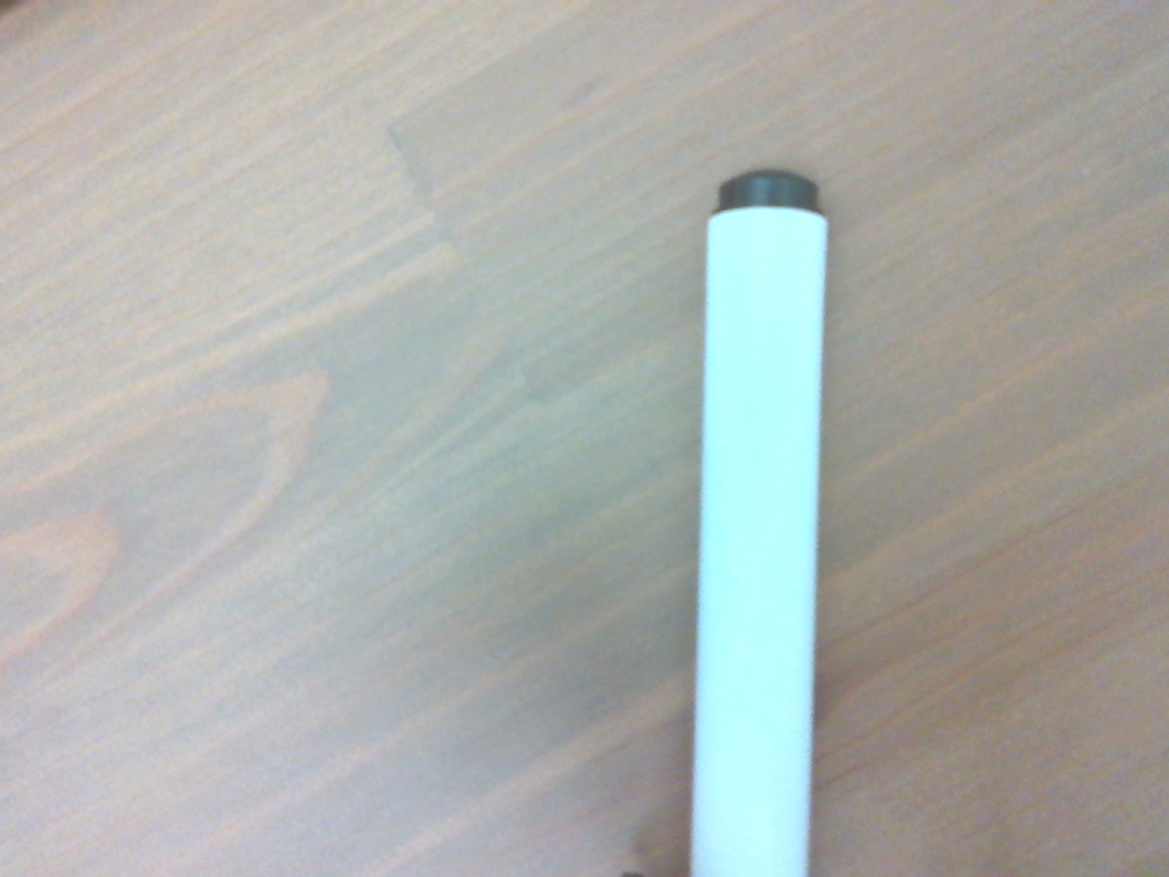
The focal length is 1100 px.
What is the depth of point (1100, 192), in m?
0.148
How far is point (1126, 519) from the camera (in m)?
0.146
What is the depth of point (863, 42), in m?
0.152
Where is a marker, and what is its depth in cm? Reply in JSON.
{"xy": [758, 550], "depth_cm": 13.7}
